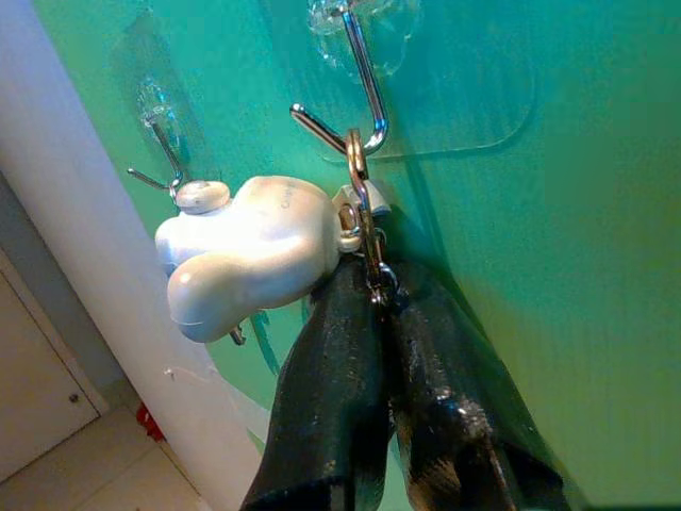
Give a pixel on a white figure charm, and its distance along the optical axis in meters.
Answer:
(247, 252), 0.083 meters

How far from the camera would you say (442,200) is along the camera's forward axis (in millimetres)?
91

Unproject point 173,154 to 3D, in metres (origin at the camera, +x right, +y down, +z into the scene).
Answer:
(-0.065, -0.037, 0.167)

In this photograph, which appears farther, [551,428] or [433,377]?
[551,428]

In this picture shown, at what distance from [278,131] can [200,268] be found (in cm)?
4.9

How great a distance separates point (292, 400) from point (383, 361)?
1.7 centimetres

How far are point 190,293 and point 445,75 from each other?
0.197ft

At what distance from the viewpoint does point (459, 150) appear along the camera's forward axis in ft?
0.27

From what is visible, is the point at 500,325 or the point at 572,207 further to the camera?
the point at 500,325

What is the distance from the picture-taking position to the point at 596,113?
0.213 ft

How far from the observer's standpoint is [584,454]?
101 millimetres

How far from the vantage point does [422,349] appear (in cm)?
6.7

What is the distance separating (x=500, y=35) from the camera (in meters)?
0.07

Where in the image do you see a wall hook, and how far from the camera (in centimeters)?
(368,89), 8.4 centimeters

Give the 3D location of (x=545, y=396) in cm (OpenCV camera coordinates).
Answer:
(4.8, 3.4, 10.0)

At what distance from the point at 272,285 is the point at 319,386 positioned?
1.05 inches

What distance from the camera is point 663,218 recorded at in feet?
0.22

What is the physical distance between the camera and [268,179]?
9.2 cm
